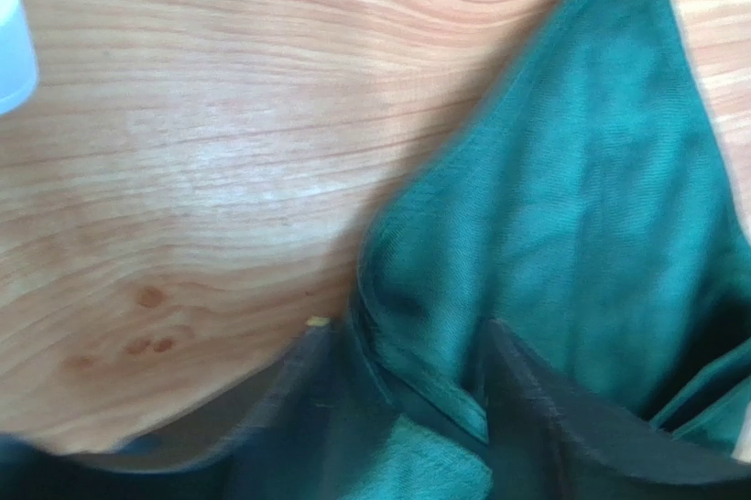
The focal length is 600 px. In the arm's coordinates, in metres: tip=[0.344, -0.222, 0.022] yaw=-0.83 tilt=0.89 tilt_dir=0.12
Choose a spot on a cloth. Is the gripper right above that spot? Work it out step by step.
Cloth: pixel (562, 233)
Where the gripper would land: (382, 322)
Offset right in the image ≈ 0.074 m
Offset up in the image ≈ 0.017 m
Image right, in the arm's axes = (cos(yaw), sin(yaw)) = (cos(-0.83), sin(-0.83)) = (0.675, -0.738)
Image up, in the arm's axes = (-sin(yaw), cos(yaw)) = (0.738, 0.675)
Move = offset right * image right + offset up * image up = 0.074 * (0.675, -0.738) + 0.017 * (0.738, 0.675) = (0.062, -0.043) m
New position = tip + move = (0.344, -0.222) + (0.062, -0.043) = (0.406, -0.265) m
Length of the move = sqrt(0.062^2 + (-0.043)^2) = 0.075 m
Lined up (within 0.02 m)? 0.075 >= 0.02, so no
